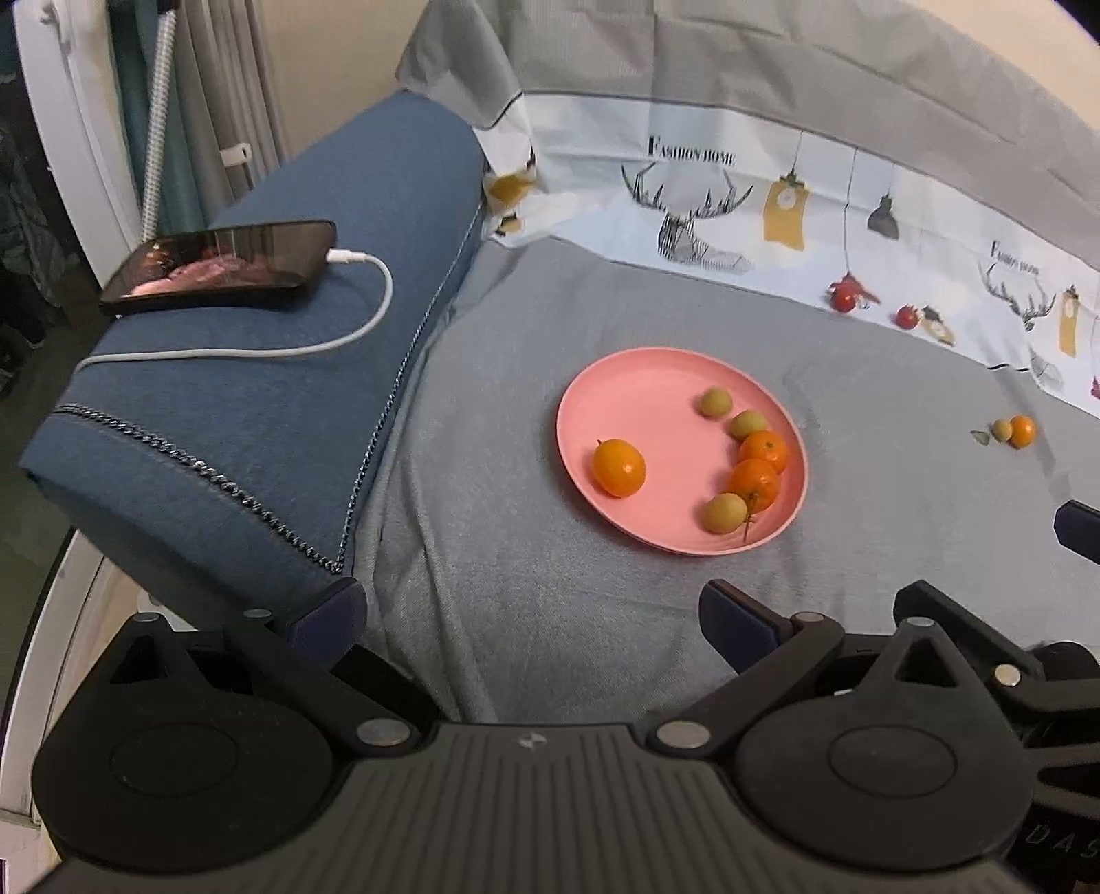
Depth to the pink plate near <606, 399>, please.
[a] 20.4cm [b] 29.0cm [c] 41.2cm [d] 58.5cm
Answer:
c
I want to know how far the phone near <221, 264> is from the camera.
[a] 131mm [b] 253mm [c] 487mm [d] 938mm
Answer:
b
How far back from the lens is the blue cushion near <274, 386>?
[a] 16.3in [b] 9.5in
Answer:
b
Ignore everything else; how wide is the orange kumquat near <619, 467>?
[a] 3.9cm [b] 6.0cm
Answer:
a
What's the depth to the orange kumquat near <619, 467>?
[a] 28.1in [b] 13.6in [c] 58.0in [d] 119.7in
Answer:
b
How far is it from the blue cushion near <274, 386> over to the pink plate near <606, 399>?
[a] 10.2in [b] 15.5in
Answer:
a
